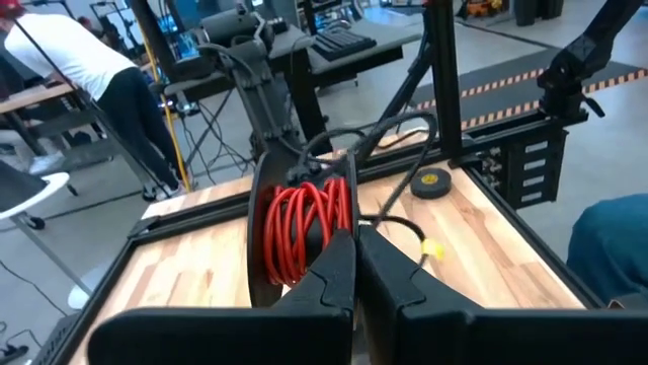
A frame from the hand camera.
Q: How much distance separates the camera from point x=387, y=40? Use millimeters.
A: 1030 mm
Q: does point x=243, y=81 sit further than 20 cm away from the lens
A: Yes
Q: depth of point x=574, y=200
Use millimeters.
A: 1458 mm
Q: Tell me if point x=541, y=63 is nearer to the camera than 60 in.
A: No
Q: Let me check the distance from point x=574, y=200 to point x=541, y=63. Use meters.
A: 1.795 m
